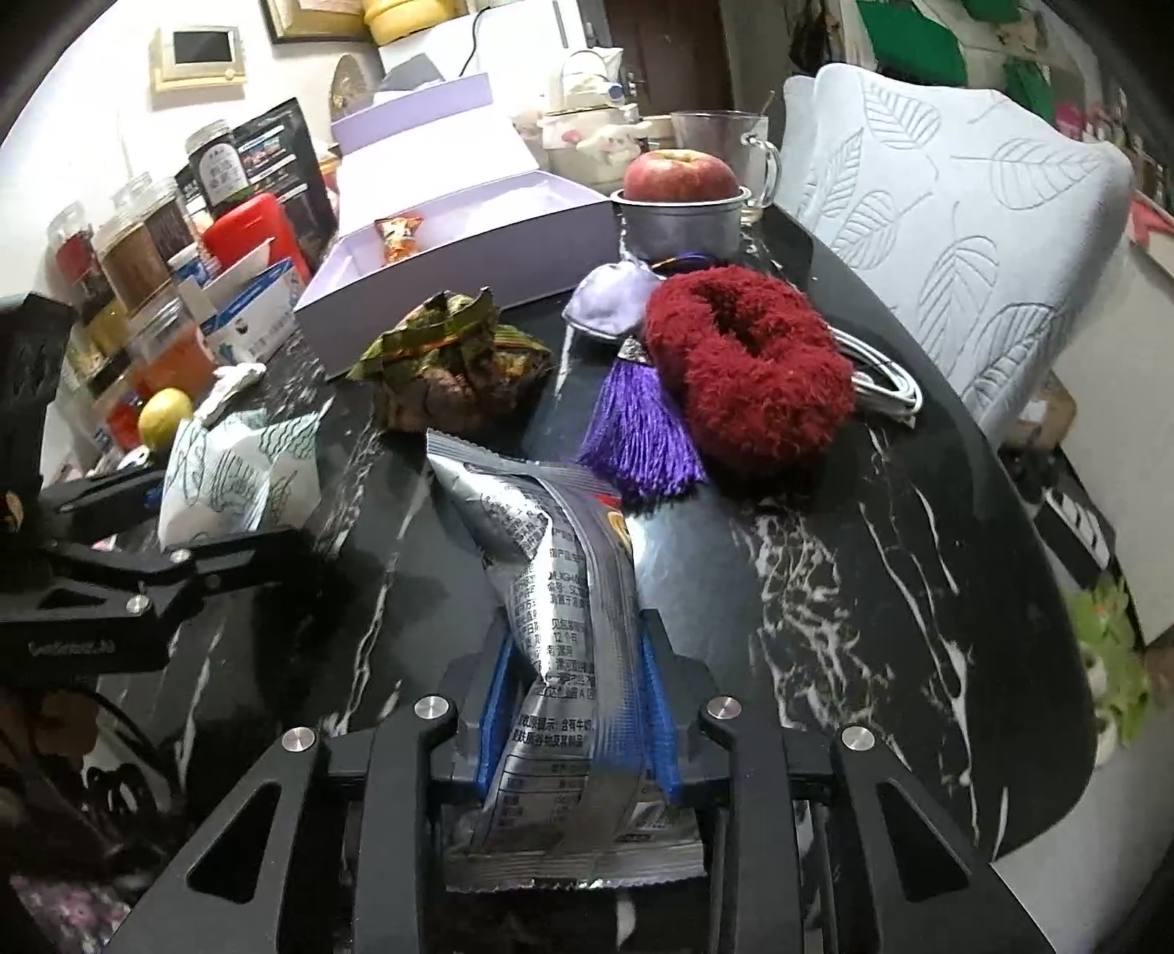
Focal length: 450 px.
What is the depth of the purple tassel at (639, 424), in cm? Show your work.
True span ~ 4.5 cm
Edge pixels: (577, 458), (674, 406)
Span in the image = sqrt((674 - 577)**2 + (458 - 406)**2) = 110 px
Distance from the camera = focal length * true span / span in the image = 450 * 4.5 / 110 = 18.4 cm
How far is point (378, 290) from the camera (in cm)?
24.4
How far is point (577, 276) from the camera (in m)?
0.279
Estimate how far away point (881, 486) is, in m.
0.147
